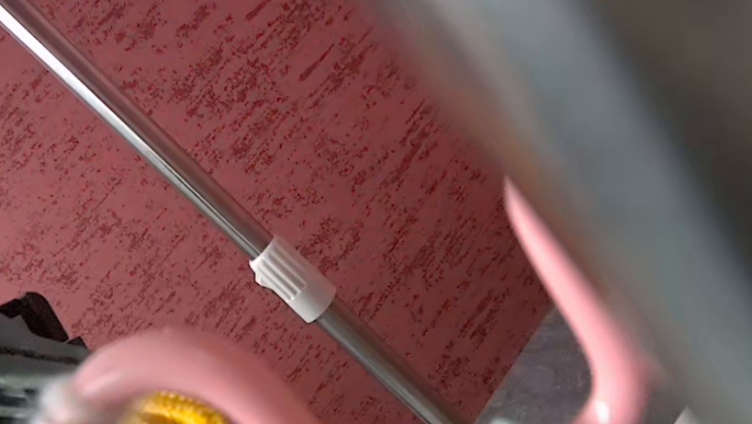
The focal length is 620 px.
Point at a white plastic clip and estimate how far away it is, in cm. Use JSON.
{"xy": [283, 268], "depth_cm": 37.5}
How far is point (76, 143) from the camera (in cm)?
67.8
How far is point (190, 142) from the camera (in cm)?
72.7
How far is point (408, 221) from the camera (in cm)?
85.7
